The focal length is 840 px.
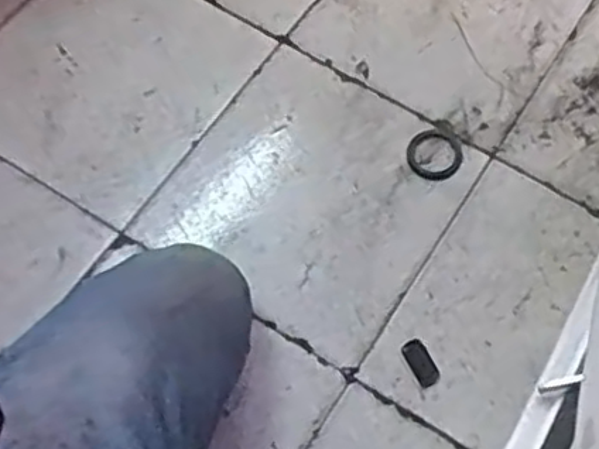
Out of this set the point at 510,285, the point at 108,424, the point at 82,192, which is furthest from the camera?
the point at 82,192

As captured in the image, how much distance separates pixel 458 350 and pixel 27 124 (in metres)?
0.56

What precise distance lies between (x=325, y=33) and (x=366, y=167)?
19.3 cm

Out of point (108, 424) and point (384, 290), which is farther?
point (384, 290)

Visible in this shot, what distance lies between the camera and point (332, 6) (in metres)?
1.05

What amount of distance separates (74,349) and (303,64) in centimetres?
49.5

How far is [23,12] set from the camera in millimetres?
1086

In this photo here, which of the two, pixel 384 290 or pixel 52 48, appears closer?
pixel 384 290

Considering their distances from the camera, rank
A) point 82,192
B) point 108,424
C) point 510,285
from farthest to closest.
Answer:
point 82,192
point 510,285
point 108,424

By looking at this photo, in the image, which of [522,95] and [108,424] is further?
[522,95]

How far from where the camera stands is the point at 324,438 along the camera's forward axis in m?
0.86

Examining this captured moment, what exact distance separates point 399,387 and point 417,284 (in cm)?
11.0

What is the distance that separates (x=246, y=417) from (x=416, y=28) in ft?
1.64

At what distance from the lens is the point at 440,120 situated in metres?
0.98

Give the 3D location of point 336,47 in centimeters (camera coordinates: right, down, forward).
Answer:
(4.6, -21.9, 103.3)

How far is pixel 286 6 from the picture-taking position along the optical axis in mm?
1059

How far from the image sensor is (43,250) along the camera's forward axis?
975mm

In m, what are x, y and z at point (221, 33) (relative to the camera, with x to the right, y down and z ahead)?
(-0.096, -0.239, 1.065)

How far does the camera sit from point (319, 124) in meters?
0.99

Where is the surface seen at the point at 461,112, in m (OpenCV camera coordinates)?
(0.191, -0.133, 0.979)

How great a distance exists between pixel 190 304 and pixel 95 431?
154 millimetres

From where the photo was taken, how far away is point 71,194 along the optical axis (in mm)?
993

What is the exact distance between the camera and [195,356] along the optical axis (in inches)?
28.00
